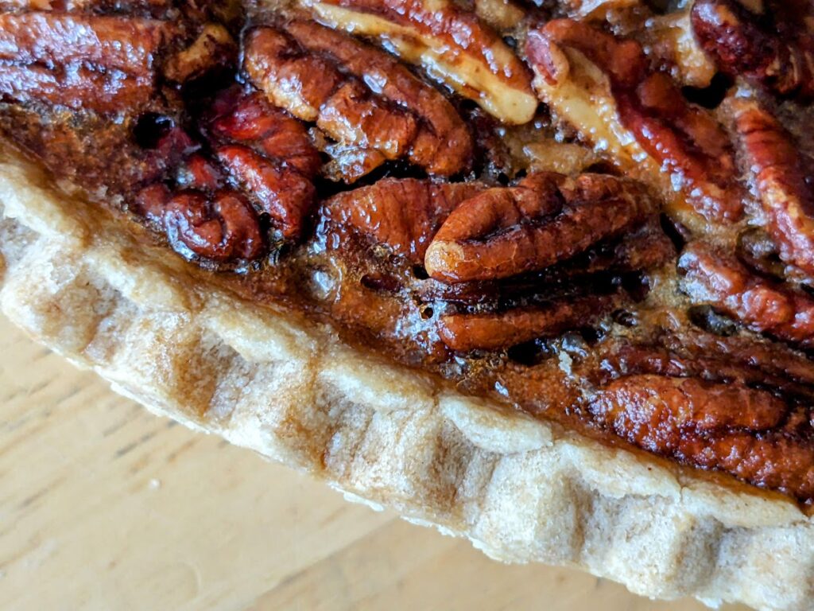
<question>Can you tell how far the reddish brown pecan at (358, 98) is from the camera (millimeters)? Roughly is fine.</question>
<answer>Roughly 161 mm.</answer>
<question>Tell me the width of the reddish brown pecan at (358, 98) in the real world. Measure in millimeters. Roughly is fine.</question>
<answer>Roughly 17 mm.</answer>
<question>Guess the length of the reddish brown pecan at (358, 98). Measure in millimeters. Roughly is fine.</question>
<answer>Roughly 33 mm.</answer>
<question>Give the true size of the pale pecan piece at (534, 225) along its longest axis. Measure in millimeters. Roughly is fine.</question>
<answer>Roughly 28 mm.</answer>
